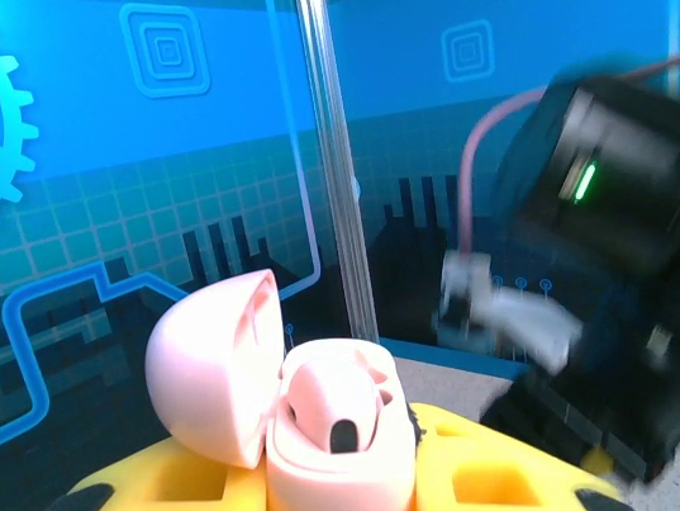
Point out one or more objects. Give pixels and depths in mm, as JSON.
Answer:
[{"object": "pink earbud", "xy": [338, 422], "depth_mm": 68}]

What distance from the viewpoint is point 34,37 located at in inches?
20.85

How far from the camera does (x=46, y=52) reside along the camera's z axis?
0.54 metres

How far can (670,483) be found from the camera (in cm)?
50.1

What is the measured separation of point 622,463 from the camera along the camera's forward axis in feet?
0.65

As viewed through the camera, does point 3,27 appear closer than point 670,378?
No

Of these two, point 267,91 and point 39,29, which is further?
point 267,91

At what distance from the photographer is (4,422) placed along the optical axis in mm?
518

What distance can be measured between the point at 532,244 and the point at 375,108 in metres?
0.67

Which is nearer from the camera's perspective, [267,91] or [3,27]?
[3,27]

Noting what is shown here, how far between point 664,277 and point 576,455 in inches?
3.15

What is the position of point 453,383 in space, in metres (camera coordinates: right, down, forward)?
(0.172, 0.193, 0.748)

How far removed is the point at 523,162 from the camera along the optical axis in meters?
0.19

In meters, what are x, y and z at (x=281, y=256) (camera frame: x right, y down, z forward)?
(-0.097, 0.002, 0.818)

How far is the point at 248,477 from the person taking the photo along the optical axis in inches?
2.65

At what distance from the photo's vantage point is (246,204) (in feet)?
2.49

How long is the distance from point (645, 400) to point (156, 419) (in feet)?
1.99

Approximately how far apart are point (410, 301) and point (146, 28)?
1.957ft
